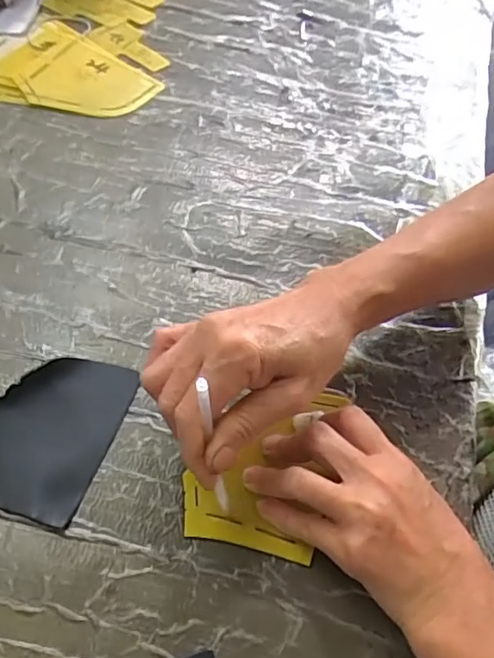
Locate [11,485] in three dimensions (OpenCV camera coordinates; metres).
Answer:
(-0.142, 0.094, 0.320)

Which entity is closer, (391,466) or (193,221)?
(391,466)

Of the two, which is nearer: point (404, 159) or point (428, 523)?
point (428, 523)

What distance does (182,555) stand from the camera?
0.31 meters

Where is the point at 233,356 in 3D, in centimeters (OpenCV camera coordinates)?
(-0.7, 1.4, 26.8)

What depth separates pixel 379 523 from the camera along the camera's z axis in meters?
0.27

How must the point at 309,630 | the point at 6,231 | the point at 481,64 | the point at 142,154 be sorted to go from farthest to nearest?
the point at 481,64 > the point at 142,154 > the point at 6,231 > the point at 309,630

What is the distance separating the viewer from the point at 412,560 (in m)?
0.27

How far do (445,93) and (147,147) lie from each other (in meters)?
0.28

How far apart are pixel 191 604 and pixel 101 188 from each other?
312 millimetres

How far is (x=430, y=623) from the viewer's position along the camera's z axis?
0.850ft

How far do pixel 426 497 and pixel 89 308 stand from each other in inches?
9.85

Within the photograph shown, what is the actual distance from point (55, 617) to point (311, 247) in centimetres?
30.2

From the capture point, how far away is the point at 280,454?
0.33 meters

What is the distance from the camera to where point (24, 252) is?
0.41 m

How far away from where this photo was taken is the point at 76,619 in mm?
289

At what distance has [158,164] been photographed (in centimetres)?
45.6

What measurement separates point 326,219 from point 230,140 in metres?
0.11

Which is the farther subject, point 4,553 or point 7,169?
point 7,169

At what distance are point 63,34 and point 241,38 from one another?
6.34 inches

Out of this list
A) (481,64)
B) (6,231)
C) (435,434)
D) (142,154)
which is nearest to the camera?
(435,434)

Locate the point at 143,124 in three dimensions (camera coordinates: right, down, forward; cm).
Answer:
(-8.7, -17.0, 47.4)

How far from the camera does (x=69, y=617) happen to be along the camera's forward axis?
11.38 inches
